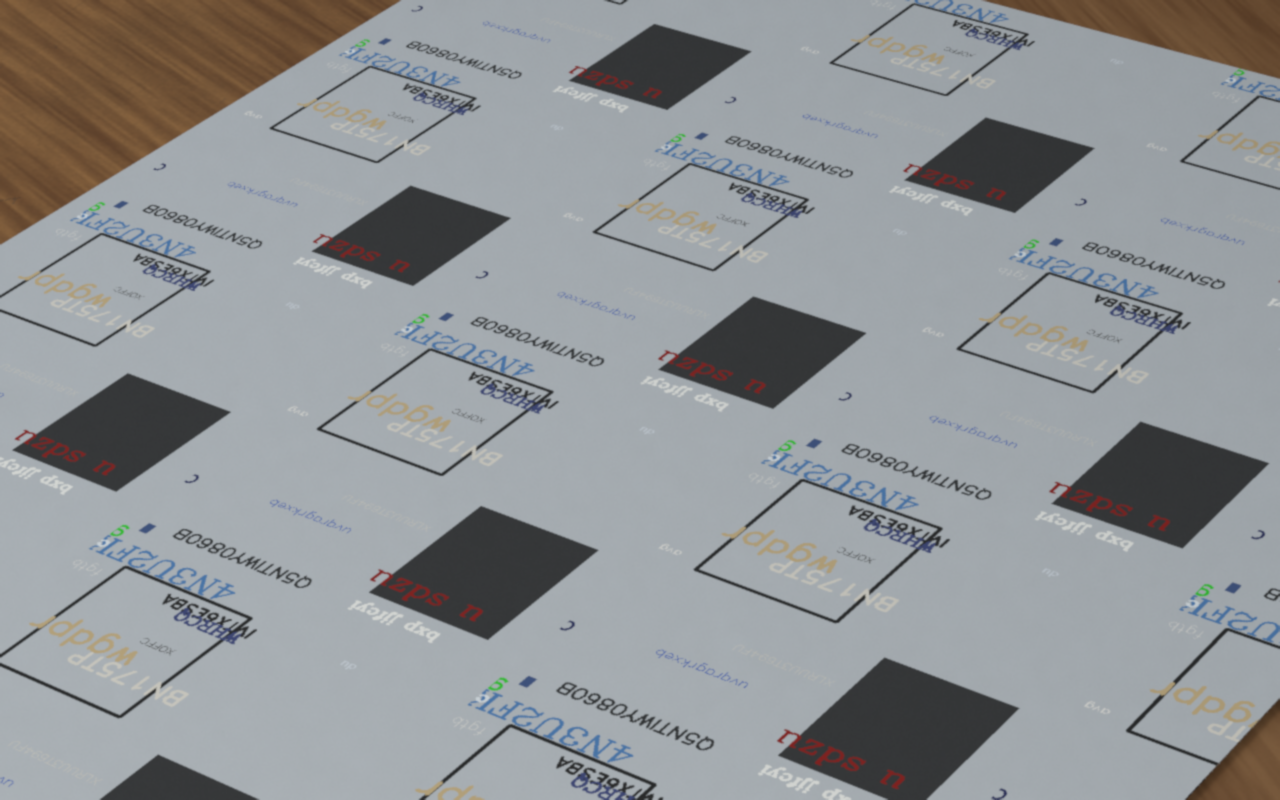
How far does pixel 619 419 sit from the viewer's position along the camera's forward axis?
505 millimetres

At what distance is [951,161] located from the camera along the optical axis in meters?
0.562

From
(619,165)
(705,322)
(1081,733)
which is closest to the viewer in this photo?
(1081,733)

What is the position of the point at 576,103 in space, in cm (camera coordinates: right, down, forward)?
(-1.0, -4.6, 58.3)

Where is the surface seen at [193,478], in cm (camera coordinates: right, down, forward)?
(-5.9, 1.0, 49.8)

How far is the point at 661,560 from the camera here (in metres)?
0.477

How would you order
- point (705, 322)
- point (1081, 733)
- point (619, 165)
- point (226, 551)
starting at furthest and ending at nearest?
point (619, 165), point (705, 322), point (226, 551), point (1081, 733)

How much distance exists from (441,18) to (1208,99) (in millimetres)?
126

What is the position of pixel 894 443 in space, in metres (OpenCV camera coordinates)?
(0.034, 0.006, 0.497)

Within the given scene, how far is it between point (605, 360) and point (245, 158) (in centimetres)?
8.4

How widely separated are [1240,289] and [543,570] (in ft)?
0.376

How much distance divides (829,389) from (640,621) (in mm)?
58

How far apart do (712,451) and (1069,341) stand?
0.055 meters

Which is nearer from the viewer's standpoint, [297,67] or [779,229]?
[779,229]

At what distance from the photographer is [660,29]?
0.603 m

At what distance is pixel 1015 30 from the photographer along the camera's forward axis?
0.597 meters

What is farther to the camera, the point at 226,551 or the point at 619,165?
the point at 619,165

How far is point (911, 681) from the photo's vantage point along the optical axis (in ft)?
1.485

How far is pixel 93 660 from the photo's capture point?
1.524ft

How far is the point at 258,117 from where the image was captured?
0.585 meters

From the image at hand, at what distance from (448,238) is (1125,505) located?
0.119m

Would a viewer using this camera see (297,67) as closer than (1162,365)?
No

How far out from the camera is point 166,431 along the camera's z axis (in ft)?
1.668
